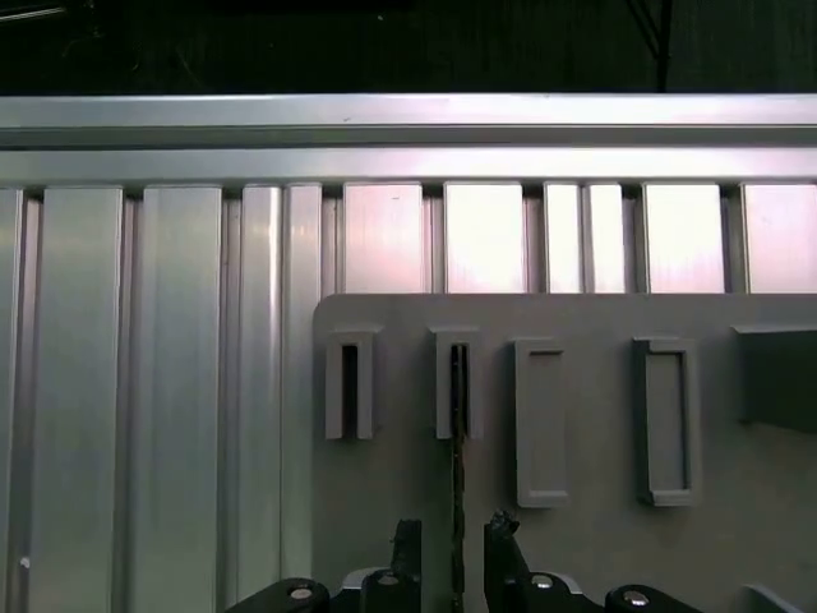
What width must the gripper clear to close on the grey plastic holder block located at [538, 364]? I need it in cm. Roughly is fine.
Close to 2 cm.
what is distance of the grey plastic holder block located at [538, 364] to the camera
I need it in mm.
I'd say 181 mm.
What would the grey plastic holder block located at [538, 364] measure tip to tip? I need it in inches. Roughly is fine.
2 in.
